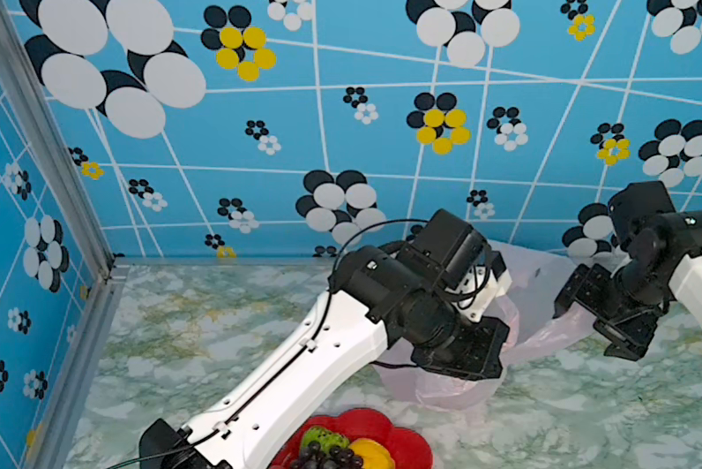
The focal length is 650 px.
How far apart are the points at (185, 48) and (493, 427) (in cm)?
73.5
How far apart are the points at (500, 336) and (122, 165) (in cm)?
75.5
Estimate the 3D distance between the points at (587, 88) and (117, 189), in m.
0.804
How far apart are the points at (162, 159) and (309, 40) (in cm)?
33.2
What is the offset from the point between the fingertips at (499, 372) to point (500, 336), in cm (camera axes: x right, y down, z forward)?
-1.6, -4.5, -8.9
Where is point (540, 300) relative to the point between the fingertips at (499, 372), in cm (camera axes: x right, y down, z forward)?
5.7, -8.6, 3.4
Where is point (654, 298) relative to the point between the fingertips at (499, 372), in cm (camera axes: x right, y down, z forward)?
16.1, -8.6, -5.8
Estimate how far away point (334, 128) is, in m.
1.065
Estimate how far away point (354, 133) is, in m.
1.064
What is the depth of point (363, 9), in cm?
91.4
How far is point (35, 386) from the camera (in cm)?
105.8
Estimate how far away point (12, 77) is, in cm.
94.3
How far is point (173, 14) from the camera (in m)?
0.918
